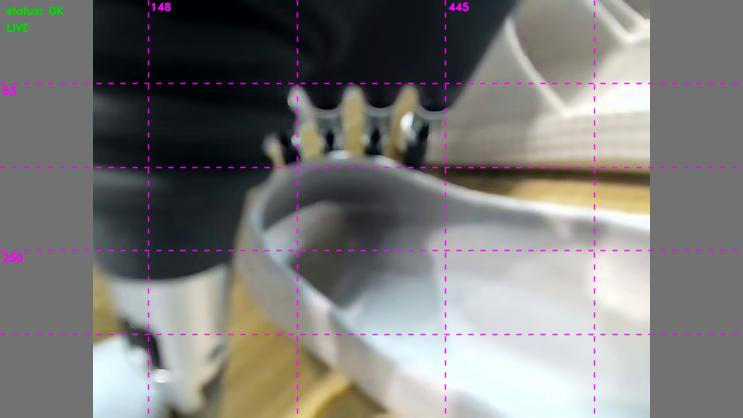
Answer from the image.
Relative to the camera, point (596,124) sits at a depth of 5.5in.
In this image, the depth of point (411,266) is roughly 5.5in.
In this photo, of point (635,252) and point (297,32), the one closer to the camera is point (297,32).
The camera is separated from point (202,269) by 2.5in.
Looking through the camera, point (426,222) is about 5.6in away.
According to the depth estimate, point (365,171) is 5.2in from the camera.
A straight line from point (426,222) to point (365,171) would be 1.6in long.
